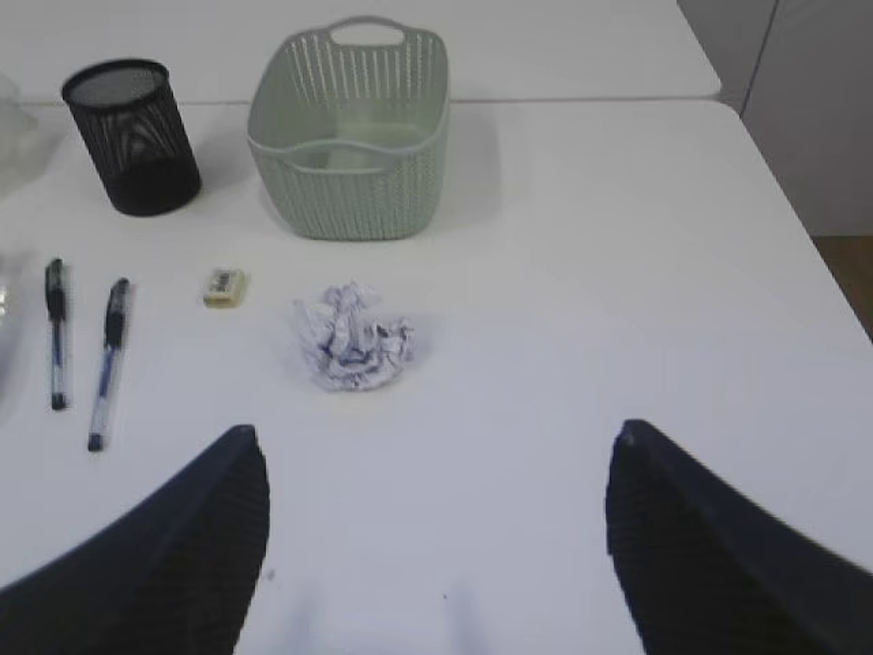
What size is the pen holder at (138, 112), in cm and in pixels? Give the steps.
Real size ≈ 13.1 cm
Edges: (108, 61), (155, 213)
Apparent size = sqrt((155 - 108)^2 + (213 - 61)^2) = 159 px
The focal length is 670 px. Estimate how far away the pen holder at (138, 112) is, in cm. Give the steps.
Depth = focal length * real size / apparent size = 670 * 13.1 / 159 = 55.2 cm
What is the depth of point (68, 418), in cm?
43.7
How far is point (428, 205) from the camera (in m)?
0.540
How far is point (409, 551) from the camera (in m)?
0.367
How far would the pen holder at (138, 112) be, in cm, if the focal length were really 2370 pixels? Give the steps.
Depth = focal length * real size / apparent size = 2370 * 13.1 / 159 = 195.3 cm
